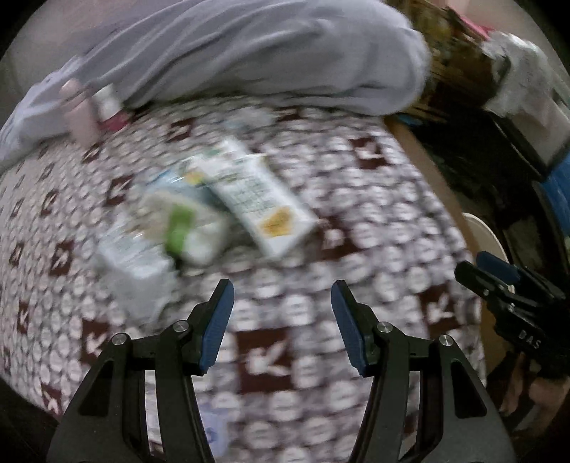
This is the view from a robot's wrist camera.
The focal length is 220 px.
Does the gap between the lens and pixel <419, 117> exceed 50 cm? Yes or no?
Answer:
Yes
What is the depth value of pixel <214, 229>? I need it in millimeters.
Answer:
Depth: 196 mm.
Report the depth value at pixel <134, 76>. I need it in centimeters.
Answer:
Maybe 25.3 cm.
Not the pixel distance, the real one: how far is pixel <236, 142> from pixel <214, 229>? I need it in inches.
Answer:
3.3 in
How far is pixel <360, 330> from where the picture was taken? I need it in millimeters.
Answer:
Around 76 mm.
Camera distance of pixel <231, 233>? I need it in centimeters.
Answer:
It's about 22.6 cm away.
